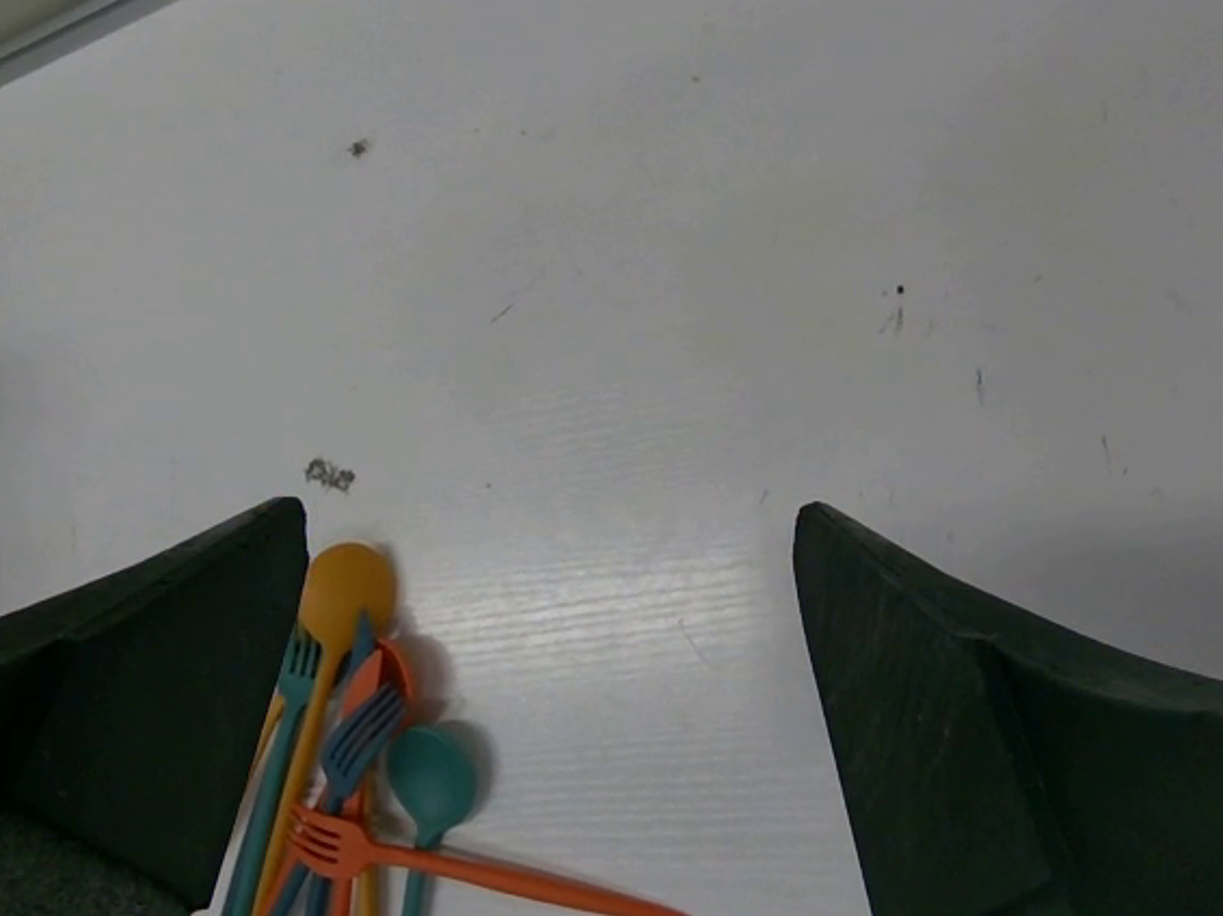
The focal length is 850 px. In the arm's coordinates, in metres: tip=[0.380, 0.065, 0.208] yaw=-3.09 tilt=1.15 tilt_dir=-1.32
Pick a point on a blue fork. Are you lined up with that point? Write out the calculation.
Blue fork: at (236, 906)
Where the gripper would land, going straight down: (771, 572)
Gap right in the image ≈ -0.241 m
Gap up in the image ≈ -0.144 m
Image right, in the arm's axes = (cos(yaw), sin(yaw)) = (cos(-3.09), sin(-3.09)) = (-0.999, -0.052)
Image up, in the arm's axes = (-sin(yaw), cos(yaw)) = (0.052, -0.999)
Move = gap right × image right + gap up × image up = -0.241 × (-0.999, -0.052) + (-0.144) × (0.052, -0.999) = (0.233, 0.156) m
Target = tip + move = (0.380, 0.065) + (0.233, 0.156) = (0.613, 0.221) m
Distance to move = √(0.233² + 0.156²) = 0.280 m
Lined up (within 0.02 m)? 0.280 ≥ 0.02, so no
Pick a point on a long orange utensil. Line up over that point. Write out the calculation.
Long orange utensil: at (331, 845)
Where the gripper would land, going straight down: (771, 572)
Gap right in the image ≈ -0.180 m
Gap up in the image ≈ -0.110 m
Image right, in the arm's axes = (cos(yaw), sin(yaw)) = (cos(-3.09), sin(-3.09)) = (-0.999, -0.052)
Image up, in the arm's axes = (-sin(yaw), cos(yaw)) = (0.052, -0.999)
Move = gap right × image right + gap up × image up = -0.180 × (-0.999, -0.052) + (-0.110) × (0.052, -0.999) = (0.174, 0.119) m
Target = tip + move = (0.380, 0.065) + (0.174, 0.119) = (0.554, 0.184) m
Distance to move = √(0.174² + 0.119²) = 0.211 m
Already lined up (within 0.02 m)? 0.211 ≥ 0.02, so no
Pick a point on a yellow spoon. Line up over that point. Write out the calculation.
Yellow spoon: at (351, 580)
Where the gripper would land, going straight down: (771, 572)
Gap right in the image ≈ -0.173 m
Gap up in the image ≈ -0.002 m
Image right, in the arm's axes = (cos(yaw), sin(yaw)) = (cos(-3.09), sin(-3.09)) = (-0.999, -0.052)
Image up, in the arm's axes = (-sin(yaw), cos(yaw)) = (0.052, -0.999)
Move = gap right × image right + gap up × image up = -0.173 × (-0.999, -0.052) + (-0.002) × (0.052, -0.999) = (0.173, 0.011) m
Target = tip + move = (0.380, 0.065) + (0.173, 0.011) = (0.553, 0.076) m
Distance to move = √(0.173² + 0.011²) = 0.173 m
Already lined up (within 0.02 m)? 0.173 ≥ 0.02, so no
